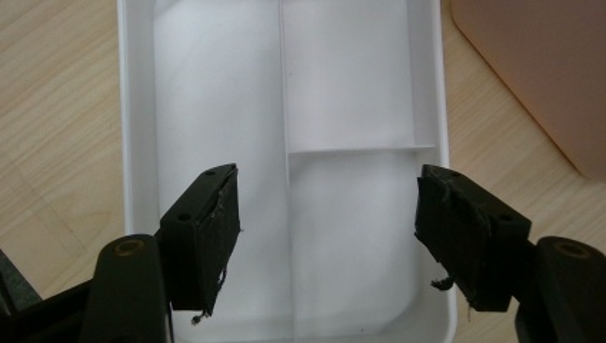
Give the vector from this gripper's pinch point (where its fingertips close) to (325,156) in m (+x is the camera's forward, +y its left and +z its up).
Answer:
(0.065, -0.003, 0.016)

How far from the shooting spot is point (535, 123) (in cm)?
18.1

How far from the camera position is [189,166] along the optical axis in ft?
0.58

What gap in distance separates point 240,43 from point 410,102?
0.10 meters

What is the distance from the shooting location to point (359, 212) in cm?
17.8

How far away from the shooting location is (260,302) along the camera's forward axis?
17.6 centimetres

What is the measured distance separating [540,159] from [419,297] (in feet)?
0.35

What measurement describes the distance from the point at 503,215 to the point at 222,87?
15.2 centimetres

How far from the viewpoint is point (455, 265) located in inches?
3.23

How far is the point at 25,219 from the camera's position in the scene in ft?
0.57

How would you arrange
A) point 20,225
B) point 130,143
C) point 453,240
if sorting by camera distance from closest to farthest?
point 453,240 → point 130,143 → point 20,225

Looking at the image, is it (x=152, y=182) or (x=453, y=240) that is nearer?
(x=453, y=240)

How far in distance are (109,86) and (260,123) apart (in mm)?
89

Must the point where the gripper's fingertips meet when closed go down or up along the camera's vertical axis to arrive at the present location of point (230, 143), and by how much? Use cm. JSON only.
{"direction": "up", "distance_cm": 2.3}

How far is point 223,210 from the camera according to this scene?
8.7 cm

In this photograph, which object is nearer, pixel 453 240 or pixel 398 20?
pixel 453 240

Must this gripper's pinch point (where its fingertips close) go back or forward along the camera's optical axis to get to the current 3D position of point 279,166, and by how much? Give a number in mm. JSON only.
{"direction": "forward", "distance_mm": 64}

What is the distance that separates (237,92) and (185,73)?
3.2 cm

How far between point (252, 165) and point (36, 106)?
5.01 inches

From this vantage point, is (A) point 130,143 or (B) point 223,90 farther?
(B) point 223,90

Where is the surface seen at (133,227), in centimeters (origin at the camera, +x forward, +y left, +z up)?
(15.0, 8.2, -2.7)

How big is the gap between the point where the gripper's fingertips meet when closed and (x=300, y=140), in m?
0.07

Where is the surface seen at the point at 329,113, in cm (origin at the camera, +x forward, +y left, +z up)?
(17.9, -1.5, 3.3)

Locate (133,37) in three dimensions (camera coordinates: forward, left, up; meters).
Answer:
(0.175, 0.096, 0.076)

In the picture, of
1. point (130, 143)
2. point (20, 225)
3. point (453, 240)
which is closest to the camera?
point (453, 240)

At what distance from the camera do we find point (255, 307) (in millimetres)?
176

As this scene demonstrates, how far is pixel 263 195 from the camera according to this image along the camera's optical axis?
177 millimetres
